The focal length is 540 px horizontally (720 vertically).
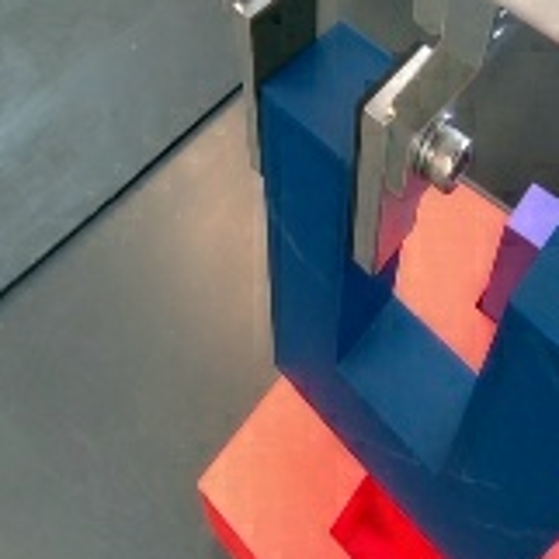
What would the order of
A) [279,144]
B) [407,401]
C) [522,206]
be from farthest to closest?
[522,206] > [407,401] > [279,144]

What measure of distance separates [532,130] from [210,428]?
0.28m

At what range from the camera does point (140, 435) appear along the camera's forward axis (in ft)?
1.15

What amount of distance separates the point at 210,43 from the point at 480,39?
1.424 feet

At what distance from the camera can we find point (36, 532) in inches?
12.76

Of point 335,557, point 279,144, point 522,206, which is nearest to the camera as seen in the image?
point 279,144

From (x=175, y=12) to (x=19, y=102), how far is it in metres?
0.15

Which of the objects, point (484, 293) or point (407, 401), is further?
point (484, 293)

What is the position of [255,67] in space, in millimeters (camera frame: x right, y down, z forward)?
(-6, -39, 134)

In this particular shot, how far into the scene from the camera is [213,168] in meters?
0.47

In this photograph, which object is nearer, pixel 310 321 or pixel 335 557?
pixel 310 321

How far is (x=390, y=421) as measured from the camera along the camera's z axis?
6.63 inches

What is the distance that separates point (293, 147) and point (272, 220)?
27 mm

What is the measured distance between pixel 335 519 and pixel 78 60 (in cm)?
34.4

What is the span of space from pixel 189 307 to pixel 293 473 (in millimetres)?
154

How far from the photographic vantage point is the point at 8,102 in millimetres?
420

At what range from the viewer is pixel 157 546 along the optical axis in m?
0.32

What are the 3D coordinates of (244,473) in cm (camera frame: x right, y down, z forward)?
(-1.8, 7.5, 27.7)

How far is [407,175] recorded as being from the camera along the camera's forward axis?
115 mm

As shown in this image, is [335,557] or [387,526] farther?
[387,526]

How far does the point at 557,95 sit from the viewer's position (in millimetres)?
377

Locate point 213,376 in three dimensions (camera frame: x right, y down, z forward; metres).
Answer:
(-0.044, 0.050, 0.369)

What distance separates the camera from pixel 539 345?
0.335ft
